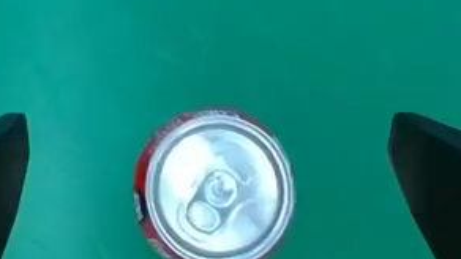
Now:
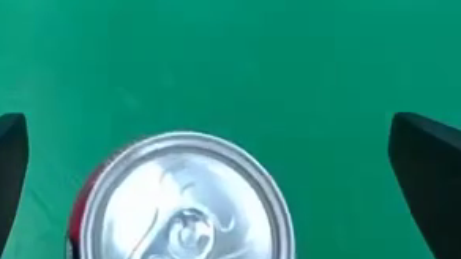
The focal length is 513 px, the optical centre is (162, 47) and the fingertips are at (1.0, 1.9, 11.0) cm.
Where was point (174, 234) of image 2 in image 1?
[209, 188]
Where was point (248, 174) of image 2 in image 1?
[262, 144]
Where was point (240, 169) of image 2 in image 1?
[257, 141]
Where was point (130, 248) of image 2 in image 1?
[180, 198]
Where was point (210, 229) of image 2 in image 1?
[234, 184]
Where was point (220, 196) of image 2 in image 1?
[241, 161]
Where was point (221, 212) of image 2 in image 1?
[242, 172]
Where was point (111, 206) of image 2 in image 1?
[165, 168]
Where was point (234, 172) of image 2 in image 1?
[252, 143]
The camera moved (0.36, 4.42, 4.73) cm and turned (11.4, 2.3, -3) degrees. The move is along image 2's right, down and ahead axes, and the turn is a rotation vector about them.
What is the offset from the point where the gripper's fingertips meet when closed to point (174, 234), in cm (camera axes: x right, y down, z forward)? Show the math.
Same point in image 1: (209, 188)
Lens distortion: small
Corrected for the turn = (209, 188) rotated by (-11.4, -2.3, 3) degrees = (180, 307)
Shift in y = 307 - 234 = 73 px
Pixels from centre = 307 - 47 = 260 px
Depth = (focal length × move down - pixels from centre × move ahead) / shift = (513 × 4.42 - 260 × 4.73) / 73 = (2267.46 - 1229.8) / 73 = 1037.66 / 73 = 14.2 cm
Right of the camera = (x - centre x) × depth / focal length = (174 - 162) × 14.2 / 513 = 0.3 cm
Down from the camera = (y - centre y) × depth / focal length = (234 - 47) × 14.2 / 513 = 5.2 cm
From the fingertips = (right, down, depth) - fingertips = (0.3, 5.2, 14.2) - (1.0, 1.9, 11.0) = (-0.7, 3.3, 3.2) cm
Between the fingers? no
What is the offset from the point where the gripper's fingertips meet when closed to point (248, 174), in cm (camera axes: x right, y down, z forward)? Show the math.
Same point in image 1: (262, 144)
Lens distortion: small
Corrected for the turn = (262, 144) rotated by (-11.4, -2.3, 3) degrees = (238, 259)
Shift in y = 259 - 174 = 85 px
Pixels from centre = 259 - 47 = 212 px
Depth = (focal length × move down - pixels from centre × move ahead) / shift = (513 × 4.42 - 212 × 4.73) / 85 = (2267.46 - 1002.76) / 85 = 1264.7 / 85 = 14.9 cm
Right of the camera = (x - centre x) × depth / focal length = (248 - 162) × 14.9 / 513 = 2.5 cm
Down from the camera = (y - centre y) × depth / focal length = (174 - 47) × 14.9 / 513 = 3.7 cm
From the fingertips = (right, down, depth) - fingertips = (2.5, 3.7, 14.9) - (1.0, 1.9, 11.0) = (1.5, 1.8, 3.9) cm
Between the fingers? no
